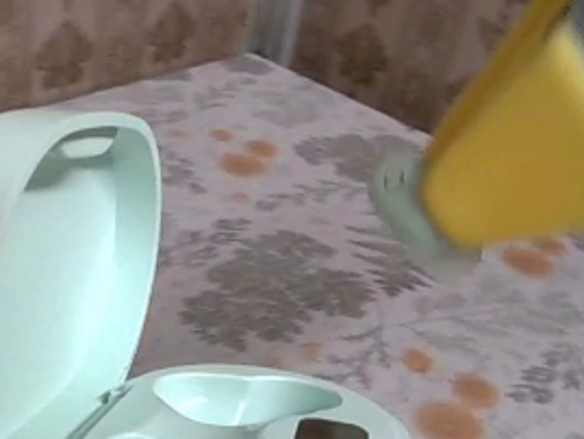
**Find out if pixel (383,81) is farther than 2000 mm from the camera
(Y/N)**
N

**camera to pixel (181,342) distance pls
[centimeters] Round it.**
50 cm.

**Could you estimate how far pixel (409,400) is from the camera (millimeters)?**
Roughly 499 mm.

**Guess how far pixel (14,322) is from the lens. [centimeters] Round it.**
Close to 9 cm.

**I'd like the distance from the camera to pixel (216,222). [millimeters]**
Maybe 627 mm.

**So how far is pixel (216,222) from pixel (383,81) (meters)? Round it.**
It's about 0.38 m.

